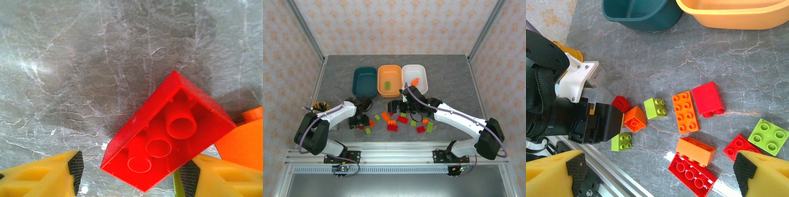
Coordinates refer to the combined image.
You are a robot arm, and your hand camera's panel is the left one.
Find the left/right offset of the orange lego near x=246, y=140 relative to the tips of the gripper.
Right: 56 mm

